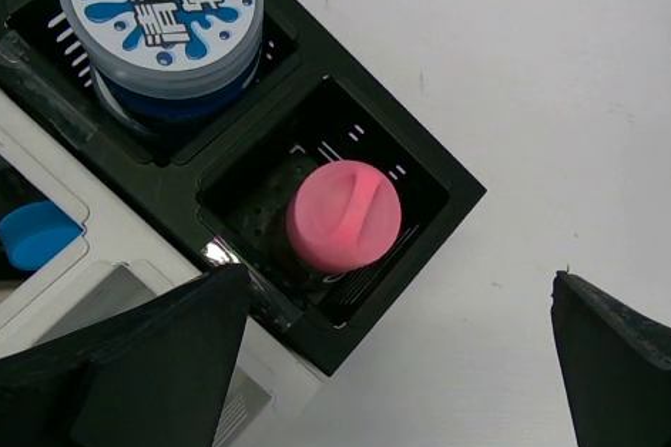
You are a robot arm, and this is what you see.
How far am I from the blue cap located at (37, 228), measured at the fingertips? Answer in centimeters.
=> approximately 14.7 cm
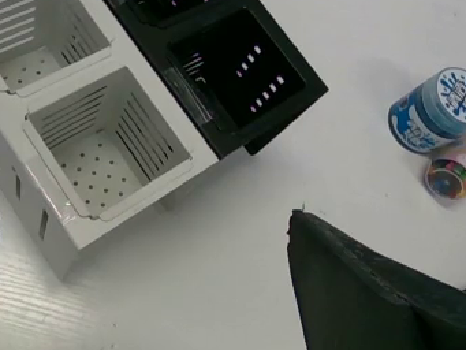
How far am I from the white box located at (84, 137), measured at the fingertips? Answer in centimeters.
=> approximately 29.6 cm
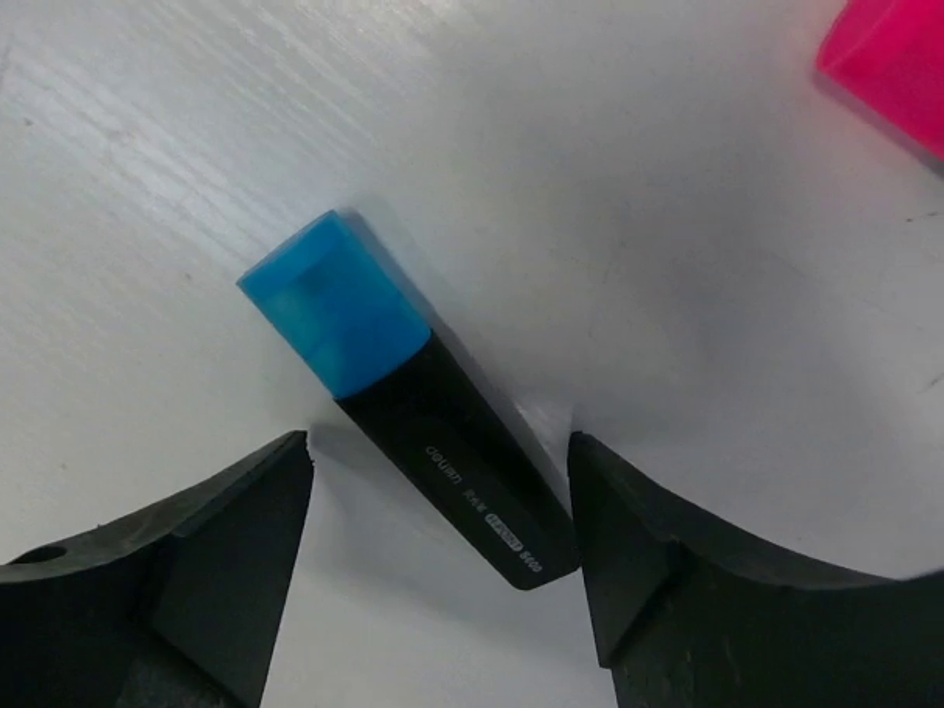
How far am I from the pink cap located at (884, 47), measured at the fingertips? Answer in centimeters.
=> approximately 11.4 cm
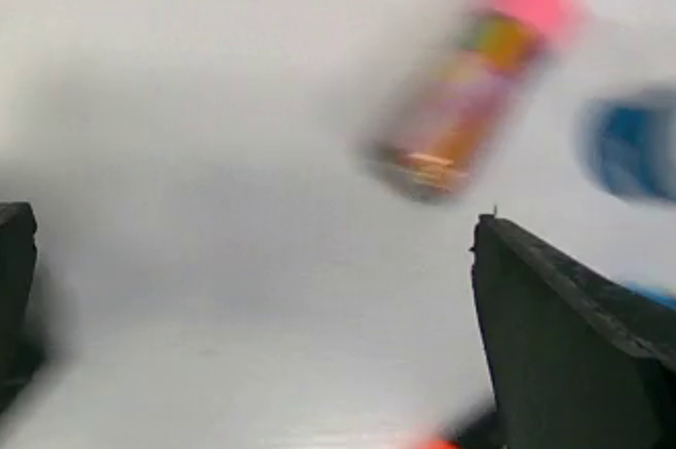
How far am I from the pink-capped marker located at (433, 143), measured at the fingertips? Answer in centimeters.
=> approximately 24.8 cm
